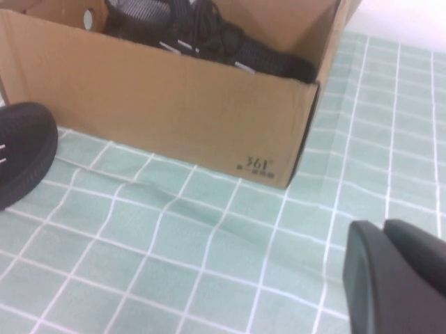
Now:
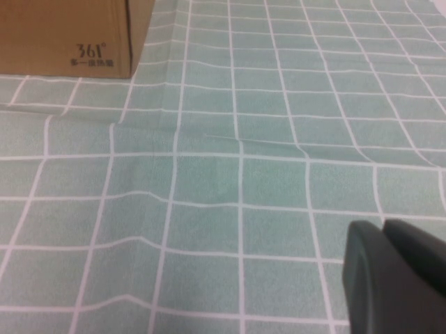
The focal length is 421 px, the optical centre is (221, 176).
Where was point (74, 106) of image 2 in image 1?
[231, 213]
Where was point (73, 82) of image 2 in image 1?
[233, 183]
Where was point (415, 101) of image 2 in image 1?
out of view
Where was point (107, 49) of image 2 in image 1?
[273, 166]
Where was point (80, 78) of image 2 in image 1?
[240, 179]
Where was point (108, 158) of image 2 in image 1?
[255, 288]
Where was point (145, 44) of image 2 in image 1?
[305, 150]
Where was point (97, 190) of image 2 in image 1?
[240, 323]
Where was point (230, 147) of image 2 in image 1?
hidden
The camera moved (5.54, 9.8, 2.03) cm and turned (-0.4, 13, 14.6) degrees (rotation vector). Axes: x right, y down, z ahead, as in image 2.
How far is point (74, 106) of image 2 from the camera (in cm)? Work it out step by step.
Same point in image 1: (231, 213)
Lens distortion: small
With the camera's turn undone = (231, 213) rotated by (0.4, -13, -14.6) degrees = (144, 219)
Shift in y = 219 - 106 = 113 px
Pixels from centre = 219 - 176 = 43 px
Depth = (focal length × move down - pixels from centre × move ahead) / shift = (421 × 9.8 - 43 × 2.03) / 113 = (4125.8 - 87.29) / 113 = 4038.51 / 113 = 35.7 cm
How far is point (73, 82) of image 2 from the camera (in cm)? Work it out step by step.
Same point in image 1: (233, 183)
Lens distortion: small
With the camera's turn undone = (233, 183) rotated by (0.4, -13, -14.6) degrees = (138, 189)
Shift in y = 189 - 82 = 107 px
Pixels from centre = 189 - 176 = 13 px
Depth = (focal length × move down - pixels from centre × move ahead) / shift = (421 × 9.8 - 13 × 2.03) / 107 = (4125.8 - 26.39) / 107 = 4099.41 / 107 = 38.3 cm
